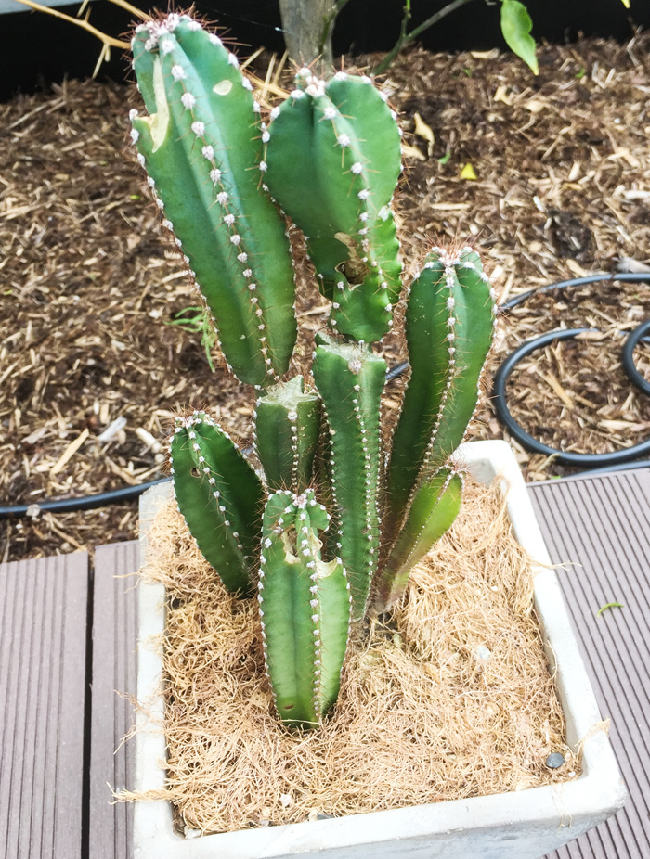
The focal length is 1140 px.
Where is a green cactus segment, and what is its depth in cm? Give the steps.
Pixel: (217, 189)
Opposite edges: (167, 17), (273, 381)
Span in the image = √((273 - 167)² + (381 - 17)²) = 379 px
Physical span ≈ 25.0 cm
Depth = focal length · physical span / span in the image = 1140 · 25.0 / 379 = 75.2 cm
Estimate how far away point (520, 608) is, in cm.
102.9
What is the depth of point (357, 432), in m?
0.853
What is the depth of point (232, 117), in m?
0.738
